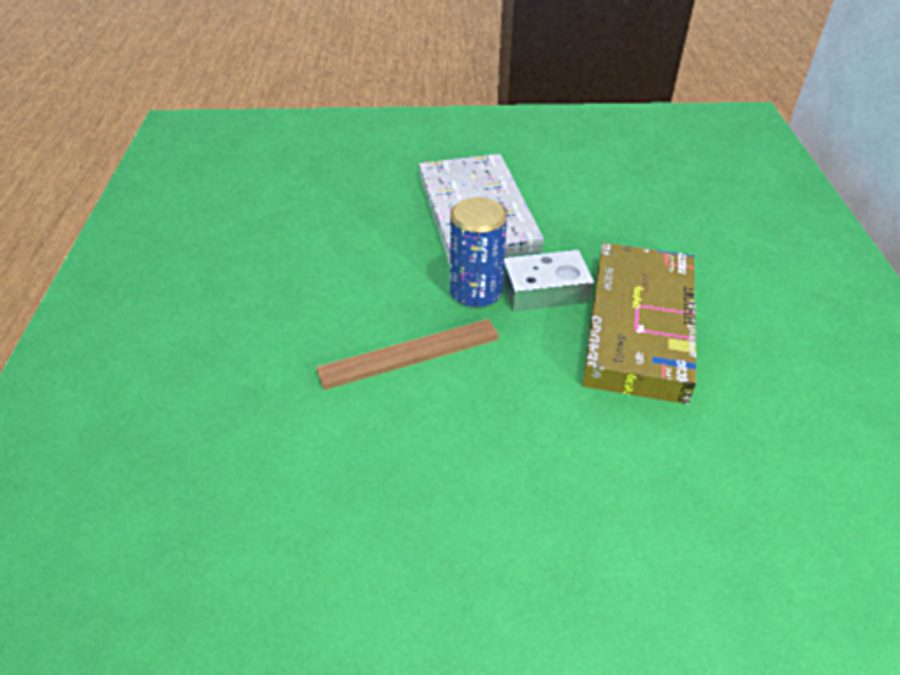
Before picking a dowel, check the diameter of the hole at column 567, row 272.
3.1 centimetres

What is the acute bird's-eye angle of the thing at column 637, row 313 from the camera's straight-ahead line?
13°

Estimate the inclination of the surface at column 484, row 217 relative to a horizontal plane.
1°

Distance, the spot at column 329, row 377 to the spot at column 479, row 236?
22.7 centimetres

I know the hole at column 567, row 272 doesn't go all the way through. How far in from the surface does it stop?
0.8 centimetres

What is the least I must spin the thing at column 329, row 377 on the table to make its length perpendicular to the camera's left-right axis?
68°

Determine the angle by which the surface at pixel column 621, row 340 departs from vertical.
90°

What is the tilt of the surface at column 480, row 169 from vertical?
90°

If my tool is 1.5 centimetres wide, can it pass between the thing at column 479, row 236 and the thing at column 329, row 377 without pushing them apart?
Yes

